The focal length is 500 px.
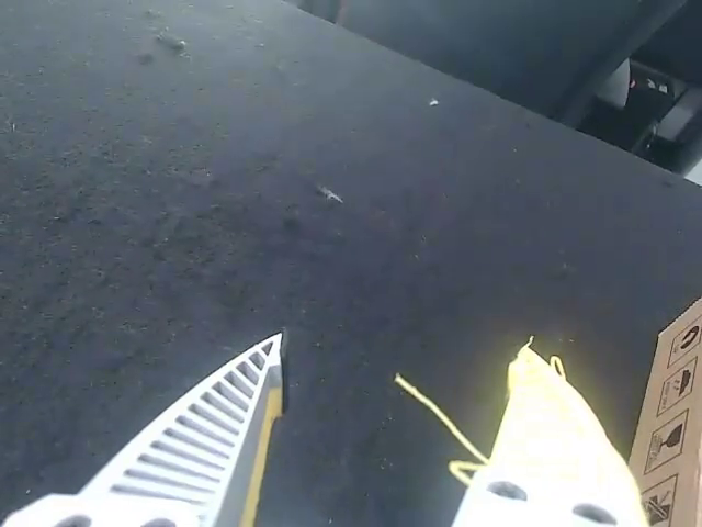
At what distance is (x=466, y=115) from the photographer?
0.389 m

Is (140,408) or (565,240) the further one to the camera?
(565,240)

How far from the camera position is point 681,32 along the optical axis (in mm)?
996

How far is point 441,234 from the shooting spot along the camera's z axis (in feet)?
0.965

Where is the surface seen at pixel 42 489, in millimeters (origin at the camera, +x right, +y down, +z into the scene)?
(-101, 79, 170)

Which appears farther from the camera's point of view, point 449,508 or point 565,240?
point 565,240

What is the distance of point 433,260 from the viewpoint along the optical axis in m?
0.279

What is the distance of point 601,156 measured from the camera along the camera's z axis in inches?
15.39

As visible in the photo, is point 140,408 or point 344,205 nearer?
point 140,408

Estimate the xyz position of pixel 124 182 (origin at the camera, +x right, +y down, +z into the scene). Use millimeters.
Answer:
(-115, -40, 270)

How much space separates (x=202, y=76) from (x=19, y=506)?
28.0cm

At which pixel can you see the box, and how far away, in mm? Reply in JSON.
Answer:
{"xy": [676, 406], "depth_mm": 208}

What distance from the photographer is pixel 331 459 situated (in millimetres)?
197

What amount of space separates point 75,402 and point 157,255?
0.255ft

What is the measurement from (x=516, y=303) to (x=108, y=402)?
20.3 cm

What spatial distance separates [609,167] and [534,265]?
14.8cm

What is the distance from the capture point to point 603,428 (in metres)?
0.231

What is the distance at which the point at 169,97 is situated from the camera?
1.074 ft
